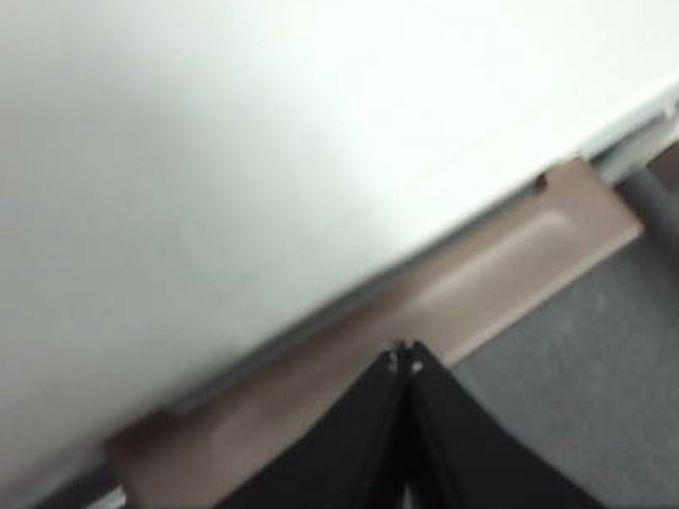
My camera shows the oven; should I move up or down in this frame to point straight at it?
Up
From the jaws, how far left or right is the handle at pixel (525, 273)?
Right by 0.028 metres
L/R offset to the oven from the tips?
Left by 0.032 metres
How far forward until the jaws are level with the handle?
0.063 metres
